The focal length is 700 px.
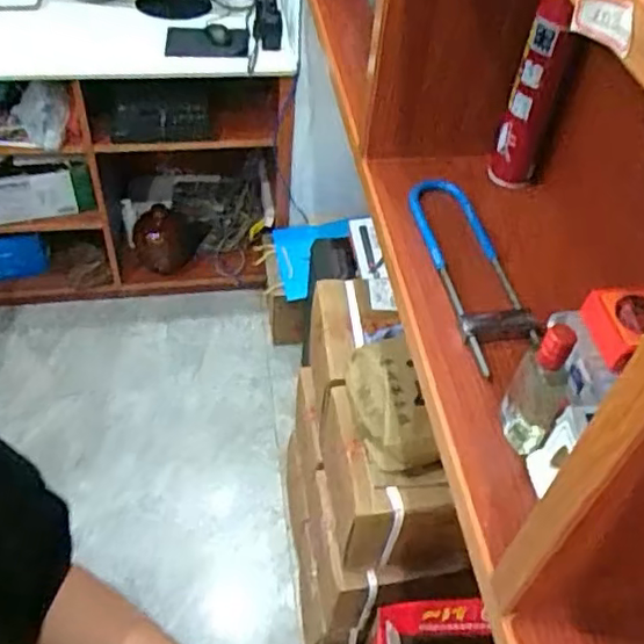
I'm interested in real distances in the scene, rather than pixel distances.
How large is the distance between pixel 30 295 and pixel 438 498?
60.88 inches

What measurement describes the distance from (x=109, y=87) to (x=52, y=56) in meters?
0.206

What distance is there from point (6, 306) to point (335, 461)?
1406mm

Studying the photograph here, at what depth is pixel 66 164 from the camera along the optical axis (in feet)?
5.844

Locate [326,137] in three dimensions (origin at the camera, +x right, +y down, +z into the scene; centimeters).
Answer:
(1.3, -50.0, 186.3)

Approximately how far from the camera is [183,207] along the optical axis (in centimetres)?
233.9

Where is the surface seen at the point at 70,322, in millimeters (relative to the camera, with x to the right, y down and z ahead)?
(-752, -2, 2118)

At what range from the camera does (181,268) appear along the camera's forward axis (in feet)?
7.217

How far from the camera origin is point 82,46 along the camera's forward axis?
1736mm

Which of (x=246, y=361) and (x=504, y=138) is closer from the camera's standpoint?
(x=504, y=138)

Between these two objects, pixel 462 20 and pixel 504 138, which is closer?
pixel 462 20

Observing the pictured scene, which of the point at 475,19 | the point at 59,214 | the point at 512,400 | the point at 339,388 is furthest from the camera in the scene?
the point at 59,214

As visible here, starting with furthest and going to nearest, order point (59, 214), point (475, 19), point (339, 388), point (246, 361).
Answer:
point (246, 361) → point (59, 214) → point (339, 388) → point (475, 19)

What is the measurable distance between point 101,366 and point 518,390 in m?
1.541

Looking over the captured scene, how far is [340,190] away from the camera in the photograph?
1.995 metres

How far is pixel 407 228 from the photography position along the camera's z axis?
0.952m

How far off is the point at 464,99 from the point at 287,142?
2.794 ft

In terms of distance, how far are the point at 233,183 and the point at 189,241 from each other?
26.6cm

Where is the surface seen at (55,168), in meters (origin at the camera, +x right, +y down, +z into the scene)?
(-0.693, -0.399, 1.812)

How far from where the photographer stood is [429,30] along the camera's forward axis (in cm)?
94.7

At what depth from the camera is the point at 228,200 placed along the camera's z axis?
7.647 feet

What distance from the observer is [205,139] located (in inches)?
69.70

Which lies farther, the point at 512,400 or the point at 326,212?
the point at 326,212
